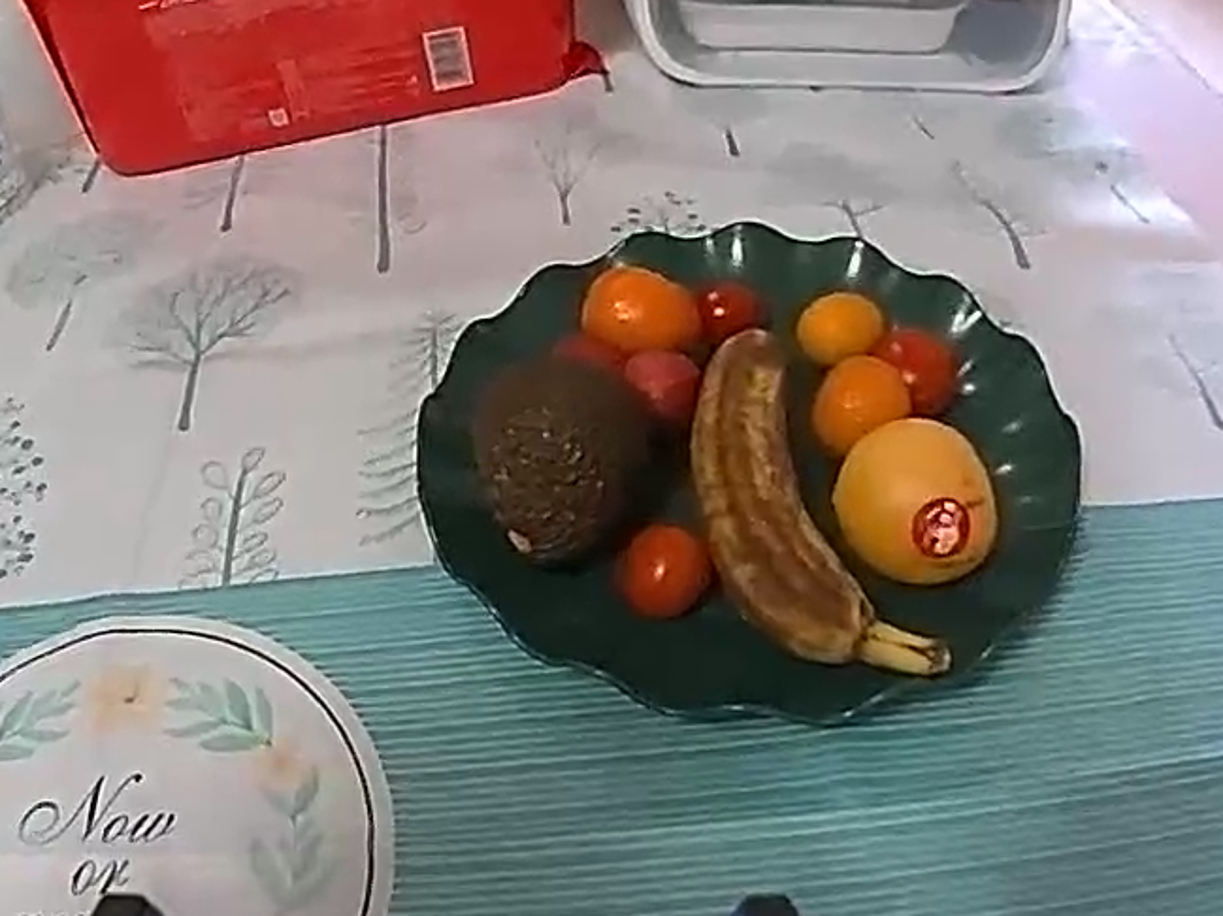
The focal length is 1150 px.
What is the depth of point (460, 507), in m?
0.397
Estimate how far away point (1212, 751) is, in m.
0.316
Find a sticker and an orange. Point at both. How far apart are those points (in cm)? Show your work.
Sticker: pixel (193, 769), depth ≈ 38.1 cm
Orange: pixel (632, 310), depth ≈ 42.4 cm
Difference across the image ≈ 23.0 cm
Depth difference = 42.4 - 38.1 = 4.3 cm
Total distance = √(difference across the image² + depth difference²) = √(23.0² + 4.3²) = 23.4 cm
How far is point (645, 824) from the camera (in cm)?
34.3
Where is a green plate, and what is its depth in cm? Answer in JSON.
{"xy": [705, 658], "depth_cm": 35.4}
